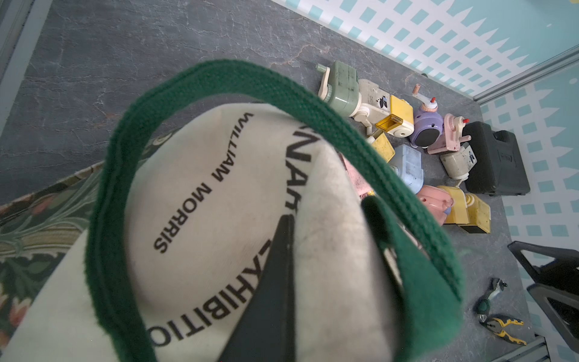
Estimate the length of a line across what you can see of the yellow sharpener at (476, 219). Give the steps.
Physical span ≈ 8.6 cm
Opposite edges: (473, 233), (481, 199)
Span in the image = √((481 - 473)² + (233 - 199)²) = 35 px
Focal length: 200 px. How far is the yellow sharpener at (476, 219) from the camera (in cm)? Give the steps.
Depth = focal length · physical span / span in the image = 200 · 8.6 / 35 = 49.1 cm
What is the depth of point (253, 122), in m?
0.12
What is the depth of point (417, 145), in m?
0.50
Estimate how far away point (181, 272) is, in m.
0.12
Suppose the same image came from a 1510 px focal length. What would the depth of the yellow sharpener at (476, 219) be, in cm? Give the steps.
Depth = focal length · physical span / span in the image = 1510 · 8.6 / 35 = 371.0 cm
